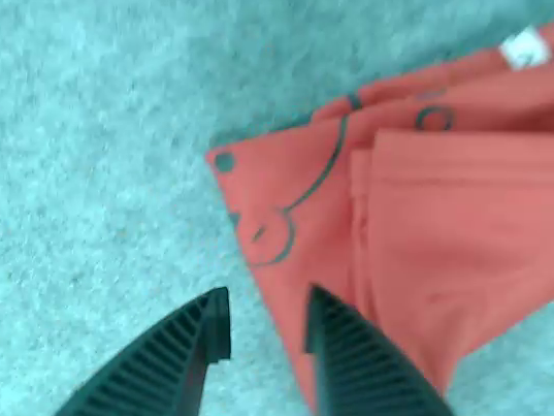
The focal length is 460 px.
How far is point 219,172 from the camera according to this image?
194mm

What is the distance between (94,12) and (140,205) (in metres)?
0.084

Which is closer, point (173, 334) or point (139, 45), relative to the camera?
point (173, 334)

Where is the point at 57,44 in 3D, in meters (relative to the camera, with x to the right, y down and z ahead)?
(-0.095, -0.071, 0.201)

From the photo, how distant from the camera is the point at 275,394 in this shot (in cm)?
21.7

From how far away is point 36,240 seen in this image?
21.0 centimetres

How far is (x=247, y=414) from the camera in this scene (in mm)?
219

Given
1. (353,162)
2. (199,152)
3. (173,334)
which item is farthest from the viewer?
(199,152)

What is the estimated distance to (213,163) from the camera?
0.196m

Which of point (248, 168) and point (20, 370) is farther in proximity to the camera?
point (20, 370)

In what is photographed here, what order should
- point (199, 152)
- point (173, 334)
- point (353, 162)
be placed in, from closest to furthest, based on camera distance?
point (173, 334) → point (353, 162) → point (199, 152)

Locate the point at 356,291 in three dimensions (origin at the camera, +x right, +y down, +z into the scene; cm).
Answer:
(3.0, 3.2, 17.9)

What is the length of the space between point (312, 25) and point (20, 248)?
164mm

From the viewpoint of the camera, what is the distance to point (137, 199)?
0.208 m

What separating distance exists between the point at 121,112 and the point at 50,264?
0.256ft

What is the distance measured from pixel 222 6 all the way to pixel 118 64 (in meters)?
0.051

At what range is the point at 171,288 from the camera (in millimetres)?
212

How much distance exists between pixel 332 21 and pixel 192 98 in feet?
0.221

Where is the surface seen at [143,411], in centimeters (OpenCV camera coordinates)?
(-2.4, 3.7, 8.4)

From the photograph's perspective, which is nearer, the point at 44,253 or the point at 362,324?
the point at 362,324

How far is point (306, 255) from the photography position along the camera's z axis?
194 millimetres

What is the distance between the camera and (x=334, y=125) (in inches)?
7.44

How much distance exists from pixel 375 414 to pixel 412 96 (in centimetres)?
13.3
